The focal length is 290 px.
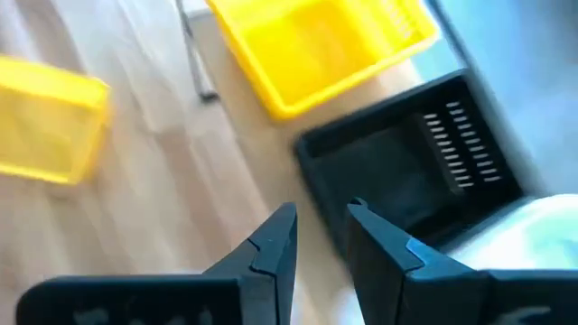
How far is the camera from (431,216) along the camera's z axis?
10.05 inches

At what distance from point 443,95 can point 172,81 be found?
1.069 feet

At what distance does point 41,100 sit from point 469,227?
1.520 feet

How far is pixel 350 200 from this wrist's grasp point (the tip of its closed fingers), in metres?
0.14

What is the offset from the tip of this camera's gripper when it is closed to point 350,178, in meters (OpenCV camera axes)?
(0.038, -0.006, 0.139)

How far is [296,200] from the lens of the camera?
0.25 m

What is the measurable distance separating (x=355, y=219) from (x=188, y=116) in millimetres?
344

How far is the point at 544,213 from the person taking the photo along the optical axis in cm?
21.7

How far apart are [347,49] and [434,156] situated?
12.9 cm

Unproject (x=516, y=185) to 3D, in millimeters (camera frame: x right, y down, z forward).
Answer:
(172, 17, 225)

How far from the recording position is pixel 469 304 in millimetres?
42

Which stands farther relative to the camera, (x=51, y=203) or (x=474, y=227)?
(x=51, y=203)

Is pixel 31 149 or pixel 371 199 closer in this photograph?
pixel 371 199

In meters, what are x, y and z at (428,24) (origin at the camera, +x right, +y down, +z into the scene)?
(0.112, -0.115, 0.242)

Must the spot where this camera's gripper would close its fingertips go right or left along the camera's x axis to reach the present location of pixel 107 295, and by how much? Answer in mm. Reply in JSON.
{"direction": "left", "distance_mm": 33}

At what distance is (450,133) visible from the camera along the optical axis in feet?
0.84

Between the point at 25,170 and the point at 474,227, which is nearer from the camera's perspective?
the point at 474,227

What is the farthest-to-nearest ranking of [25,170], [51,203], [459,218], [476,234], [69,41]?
[69,41]
[51,203]
[25,170]
[459,218]
[476,234]

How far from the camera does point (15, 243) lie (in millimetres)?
313

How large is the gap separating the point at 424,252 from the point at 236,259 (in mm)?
43

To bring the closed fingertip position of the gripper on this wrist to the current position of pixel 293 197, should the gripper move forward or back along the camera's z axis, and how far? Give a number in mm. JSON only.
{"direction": "forward", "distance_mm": 137}

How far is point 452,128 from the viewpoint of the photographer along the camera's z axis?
0.25 m

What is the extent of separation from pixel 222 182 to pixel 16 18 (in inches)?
12.53

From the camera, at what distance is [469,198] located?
25.5 centimetres

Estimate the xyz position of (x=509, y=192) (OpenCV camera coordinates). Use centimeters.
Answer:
(17.1, 2.3, 23.0)

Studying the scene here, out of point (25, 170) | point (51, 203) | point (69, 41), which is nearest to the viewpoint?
point (25, 170)

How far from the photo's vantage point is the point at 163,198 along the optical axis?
35.9 centimetres
